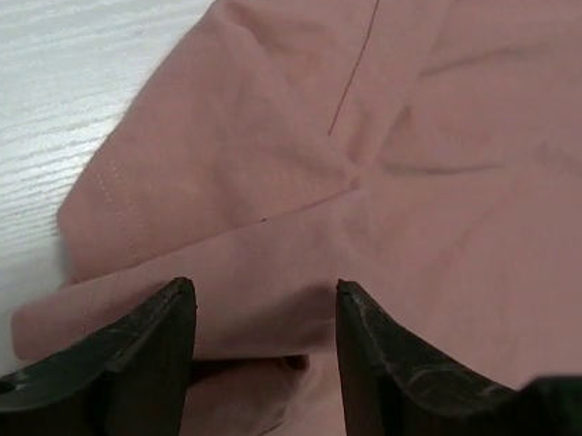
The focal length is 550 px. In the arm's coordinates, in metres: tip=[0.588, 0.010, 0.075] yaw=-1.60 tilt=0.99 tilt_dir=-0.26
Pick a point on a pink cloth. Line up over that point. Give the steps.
Pink cloth: pixel (486, 131)
Spot straight below the gripper: (245, 289)
Offset right in the picture ≈ 0.117 m
Offset up in the picture ≈ 0.066 m
Picture right, in the arm's axes = (cos(yaw), sin(yaw)) = (cos(-1.60), sin(-1.60)) = (-0.029, -1.000)
Picture up, in the arm's axes = (-sin(yaw), cos(yaw)) = (1.000, -0.029)
Move = offset right * picture right + offset up * picture up = 0.117 * (-0.029, -1.000) + 0.066 * (1.000, -0.029) = (0.063, -0.119) m
Target = tip + move = (0.588, 0.010) + (0.063, -0.119) = (0.651, -0.109) m
Length of the move = sqrt(0.063^2 + (-0.119)^2) = 0.135 m
Lined up already (within 0.02 m)? 0.135 >= 0.02, so no
